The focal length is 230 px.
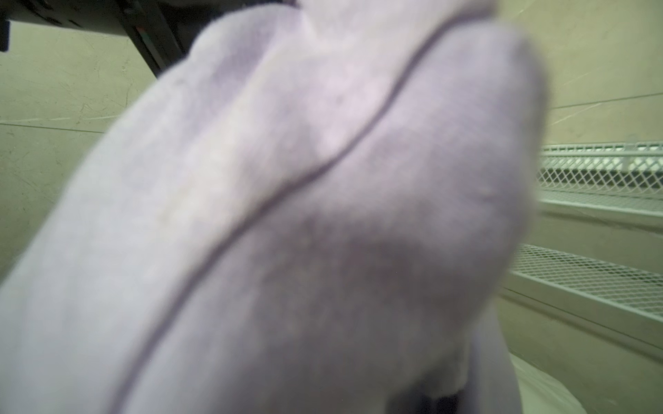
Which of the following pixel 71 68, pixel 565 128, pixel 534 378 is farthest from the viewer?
pixel 71 68

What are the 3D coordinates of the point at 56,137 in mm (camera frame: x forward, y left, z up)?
(391, 443, 109)

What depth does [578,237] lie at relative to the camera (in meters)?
0.290

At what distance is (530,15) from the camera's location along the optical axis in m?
0.317

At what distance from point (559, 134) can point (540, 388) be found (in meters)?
0.283

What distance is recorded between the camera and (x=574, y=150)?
26.8 cm

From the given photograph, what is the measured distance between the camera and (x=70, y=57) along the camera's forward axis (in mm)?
365

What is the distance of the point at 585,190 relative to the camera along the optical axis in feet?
0.893

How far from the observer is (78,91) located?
0.377 metres

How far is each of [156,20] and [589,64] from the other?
438 millimetres

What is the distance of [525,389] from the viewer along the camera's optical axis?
0.246m

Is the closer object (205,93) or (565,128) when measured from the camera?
(205,93)

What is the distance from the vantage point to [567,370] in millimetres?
300

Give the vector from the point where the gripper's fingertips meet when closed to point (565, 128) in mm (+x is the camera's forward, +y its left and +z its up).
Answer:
(196, -310, 141)

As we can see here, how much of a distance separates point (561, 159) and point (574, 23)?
0.517 ft

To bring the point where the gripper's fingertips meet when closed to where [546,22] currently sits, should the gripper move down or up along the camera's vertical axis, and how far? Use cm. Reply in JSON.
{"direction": "up", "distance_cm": 27.5}

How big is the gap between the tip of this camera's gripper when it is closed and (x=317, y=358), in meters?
0.047

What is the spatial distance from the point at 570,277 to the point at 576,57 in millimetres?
257

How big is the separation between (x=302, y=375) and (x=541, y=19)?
1.560 ft

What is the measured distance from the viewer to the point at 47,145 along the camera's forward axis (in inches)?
15.51

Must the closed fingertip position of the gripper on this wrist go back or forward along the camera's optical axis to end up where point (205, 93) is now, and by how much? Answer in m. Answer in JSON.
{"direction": "back", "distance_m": 0.043}

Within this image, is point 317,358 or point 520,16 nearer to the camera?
point 317,358

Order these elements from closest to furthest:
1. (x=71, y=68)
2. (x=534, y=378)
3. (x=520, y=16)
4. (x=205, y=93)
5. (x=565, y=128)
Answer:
(x=205, y=93)
(x=534, y=378)
(x=565, y=128)
(x=520, y=16)
(x=71, y=68)

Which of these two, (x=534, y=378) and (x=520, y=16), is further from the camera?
(x=520, y=16)

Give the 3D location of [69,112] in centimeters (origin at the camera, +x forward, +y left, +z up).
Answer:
(38.4, 41.2, 14.6)

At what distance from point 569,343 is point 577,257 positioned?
0.347 ft

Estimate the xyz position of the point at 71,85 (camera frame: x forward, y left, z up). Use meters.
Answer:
(0.375, 0.400, 0.183)
